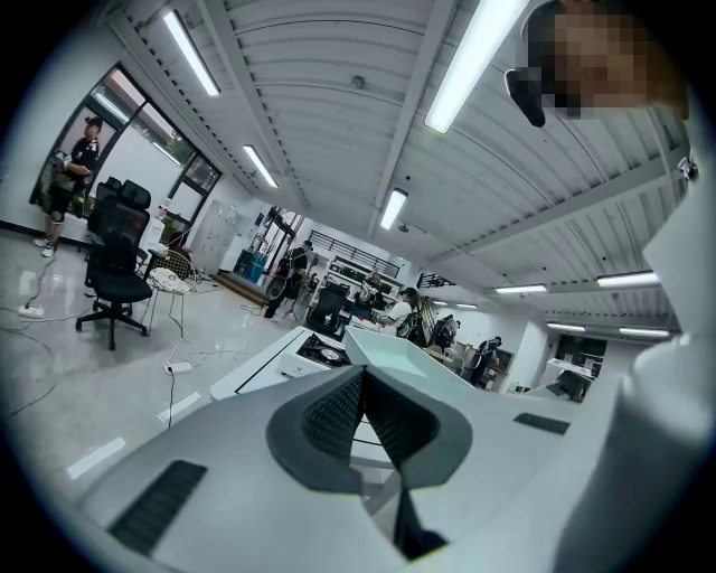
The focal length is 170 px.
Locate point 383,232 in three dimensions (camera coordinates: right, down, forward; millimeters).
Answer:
(559, -1336, 4156)

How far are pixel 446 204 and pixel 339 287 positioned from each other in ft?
7.551

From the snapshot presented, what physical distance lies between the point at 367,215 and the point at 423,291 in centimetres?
314.5

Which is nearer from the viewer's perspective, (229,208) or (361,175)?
(361,175)

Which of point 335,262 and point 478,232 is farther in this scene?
point 335,262

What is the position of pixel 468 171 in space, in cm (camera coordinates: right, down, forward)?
(123.7, -131.0, 154.6)

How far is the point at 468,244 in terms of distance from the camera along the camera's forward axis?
2.926 metres

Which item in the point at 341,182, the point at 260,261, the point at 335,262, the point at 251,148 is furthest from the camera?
the point at 260,261

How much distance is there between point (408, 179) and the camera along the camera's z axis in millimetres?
2123

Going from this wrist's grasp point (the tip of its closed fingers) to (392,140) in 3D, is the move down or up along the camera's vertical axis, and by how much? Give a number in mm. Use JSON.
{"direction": "up", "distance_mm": 1742}

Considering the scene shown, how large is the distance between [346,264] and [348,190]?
5.404 ft

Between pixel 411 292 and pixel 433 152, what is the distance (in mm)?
1720

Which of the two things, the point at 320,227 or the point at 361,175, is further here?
the point at 320,227

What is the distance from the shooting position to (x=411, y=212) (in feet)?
9.367

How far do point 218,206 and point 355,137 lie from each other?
3575 mm

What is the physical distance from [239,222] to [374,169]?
12.599ft

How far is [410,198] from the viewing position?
8.262 ft

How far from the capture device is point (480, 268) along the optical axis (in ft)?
11.491

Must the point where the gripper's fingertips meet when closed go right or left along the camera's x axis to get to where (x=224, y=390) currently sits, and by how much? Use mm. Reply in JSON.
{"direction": "left", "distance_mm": 314}

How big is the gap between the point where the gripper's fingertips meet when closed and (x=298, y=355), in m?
0.446

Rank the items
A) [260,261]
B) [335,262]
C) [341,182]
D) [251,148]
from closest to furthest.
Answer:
[251,148] < [341,182] < [335,262] < [260,261]

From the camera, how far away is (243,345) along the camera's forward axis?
1.824 metres

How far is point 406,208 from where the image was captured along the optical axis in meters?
2.821

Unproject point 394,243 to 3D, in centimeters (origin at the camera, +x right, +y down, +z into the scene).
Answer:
(87.4, -109.1, 432.8)

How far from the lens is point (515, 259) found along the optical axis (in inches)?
97.44

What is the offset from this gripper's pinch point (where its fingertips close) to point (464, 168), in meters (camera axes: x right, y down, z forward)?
(1.173, -1.382, 1.412)

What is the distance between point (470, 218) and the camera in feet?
7.451
